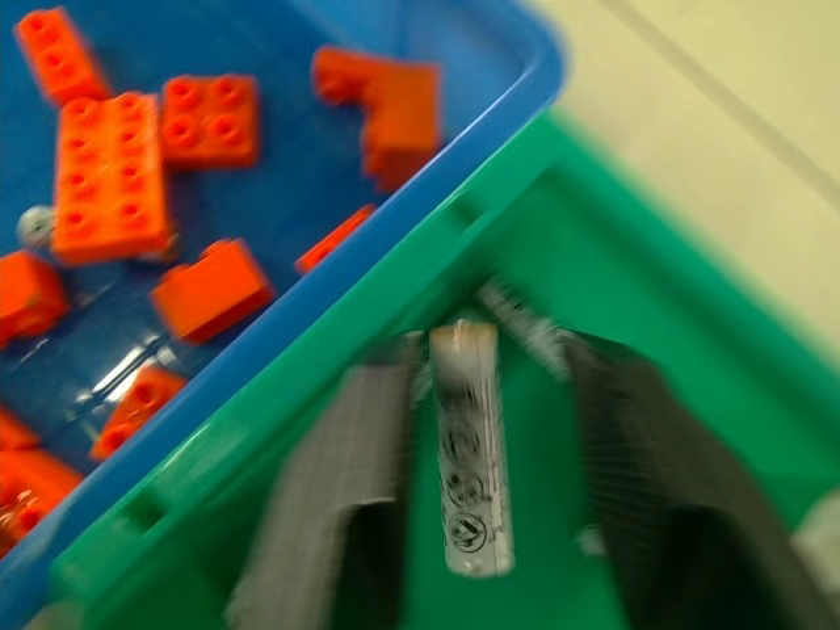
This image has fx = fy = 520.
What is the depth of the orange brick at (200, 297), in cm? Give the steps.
Real span ≈ 3.2 cm
Endpoints: (164, 320), (256, 264)
Span in the image = √((256 - 164)² + (320 - 264)²) = 108 px
Depth = focal length × real span / span in the image = 520 × 3.2 / 108 = 15.4 cm
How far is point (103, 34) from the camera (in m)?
0.194
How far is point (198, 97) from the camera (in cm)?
17.6
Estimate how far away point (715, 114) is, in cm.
21.4
